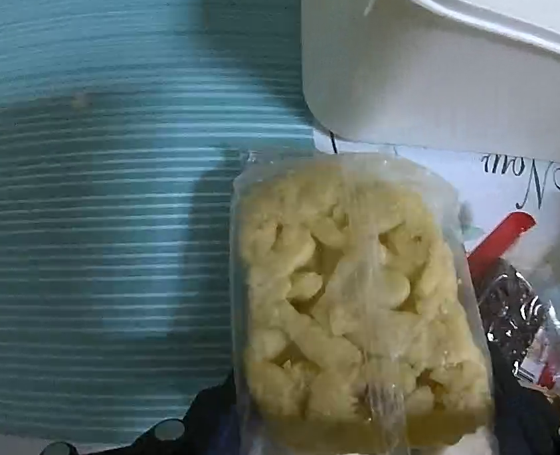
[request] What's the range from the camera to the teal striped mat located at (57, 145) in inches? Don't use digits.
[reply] Five inches
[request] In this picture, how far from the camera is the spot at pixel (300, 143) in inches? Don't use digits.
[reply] Six inches
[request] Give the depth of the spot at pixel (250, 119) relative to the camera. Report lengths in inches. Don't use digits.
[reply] Six inches
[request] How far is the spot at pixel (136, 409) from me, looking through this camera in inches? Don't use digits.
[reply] Five inches
